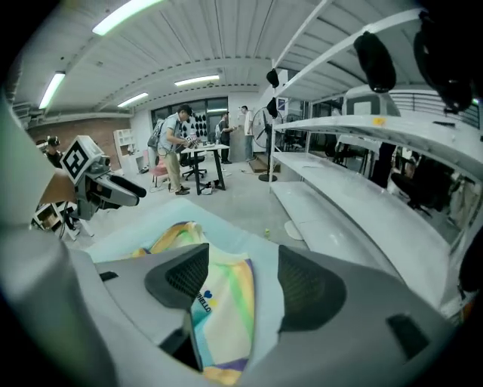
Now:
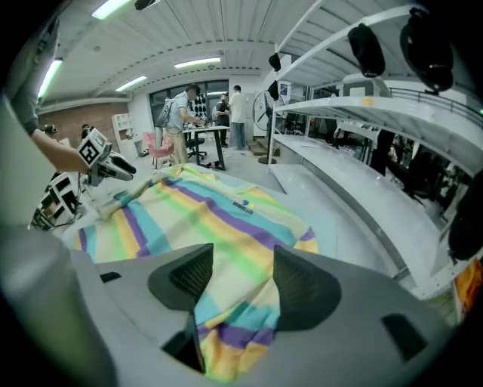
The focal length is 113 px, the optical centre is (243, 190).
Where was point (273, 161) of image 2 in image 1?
[274, 178]
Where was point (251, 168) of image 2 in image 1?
[252, 186]
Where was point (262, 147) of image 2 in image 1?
[262, 163]
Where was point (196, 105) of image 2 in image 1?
[197, 122]
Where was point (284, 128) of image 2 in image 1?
[283, 142]
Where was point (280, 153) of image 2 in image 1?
[280, 169]
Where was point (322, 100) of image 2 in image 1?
[325, 118]
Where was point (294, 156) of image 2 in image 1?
[295, 172]
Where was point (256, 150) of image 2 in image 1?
[257, 166]
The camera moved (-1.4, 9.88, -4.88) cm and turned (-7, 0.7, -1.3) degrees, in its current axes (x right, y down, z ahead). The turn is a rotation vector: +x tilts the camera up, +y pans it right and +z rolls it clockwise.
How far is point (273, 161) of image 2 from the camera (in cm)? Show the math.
In image 1: (274, 178)
Lens distortion: small
With the camera's turn undone = (274, 178) rotated by (7, -0.7, 1.3) degrees = (274, 165)
Disparity in y = 165 - 161 = 4 px, too small to triangulate
Estimated depth ≈ 241.9 cm
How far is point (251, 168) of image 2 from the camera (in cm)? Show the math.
In image 1: (252, 186)
Lens distortion: small
With the camera's turn undone = (252, 186) rotated by (7, -0.7, 1.3) degrees = (251, 172)
Disparity in y = 172 - 168 = 4 px, too small to triangulate
Estimated depth ≈ 213.8 cm
